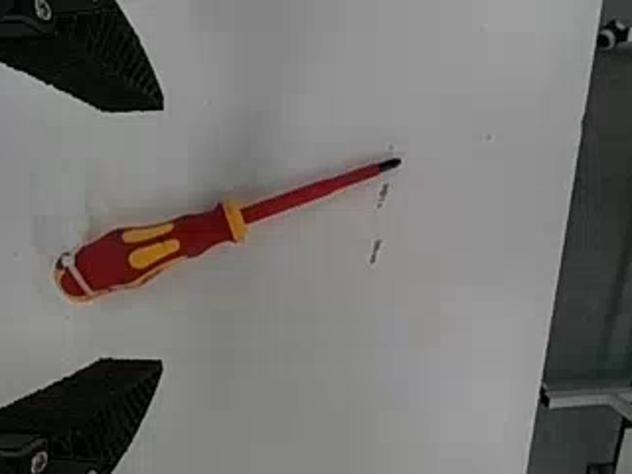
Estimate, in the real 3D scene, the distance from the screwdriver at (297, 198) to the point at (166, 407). The real-world distance between the screwdriver at (297, 198) and the point at (166, 407) is approximately 15.9 centimeters.
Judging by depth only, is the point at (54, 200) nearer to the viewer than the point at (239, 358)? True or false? true
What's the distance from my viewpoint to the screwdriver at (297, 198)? In camera coordinates, the screwdriver at (297, 198) has a depth of 24.6 centimeters.
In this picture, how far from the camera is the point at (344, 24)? The point at (344, 24) lies at roughly 24.1 centimeters from the camera.
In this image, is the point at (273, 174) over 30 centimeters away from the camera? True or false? false
